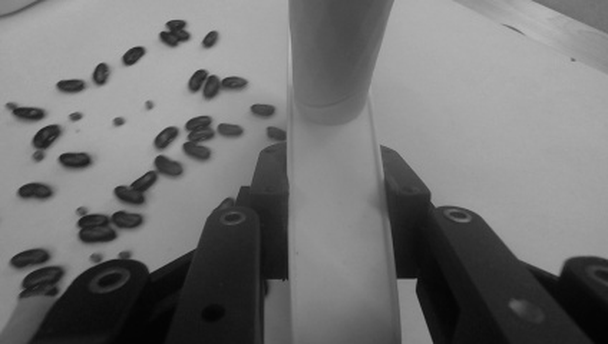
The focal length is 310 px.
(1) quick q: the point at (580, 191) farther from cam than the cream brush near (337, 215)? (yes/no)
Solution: yes
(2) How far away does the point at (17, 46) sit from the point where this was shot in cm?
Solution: 20.6 cm
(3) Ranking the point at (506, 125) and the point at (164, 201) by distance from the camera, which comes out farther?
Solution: the point at (506, 125)
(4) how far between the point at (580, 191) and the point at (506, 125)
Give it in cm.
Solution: 5.8 cm
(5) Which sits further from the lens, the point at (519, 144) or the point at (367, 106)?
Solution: the point at (519, 144)
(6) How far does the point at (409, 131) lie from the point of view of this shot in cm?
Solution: 20.2 cm
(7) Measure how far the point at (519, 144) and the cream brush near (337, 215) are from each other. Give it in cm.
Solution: 18.5 cm
